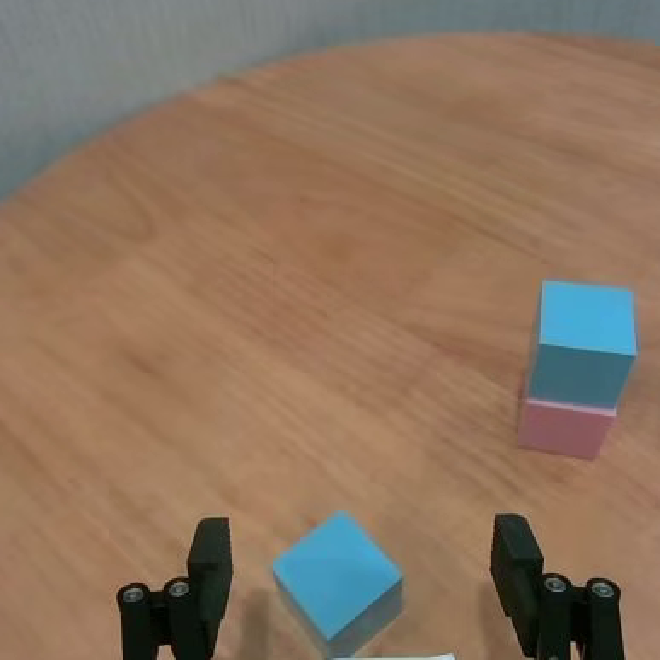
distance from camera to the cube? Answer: From where the picture was taken, the cube is about 203 mm away.
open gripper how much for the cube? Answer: Side to side, the width of the cube is about 32 mm.
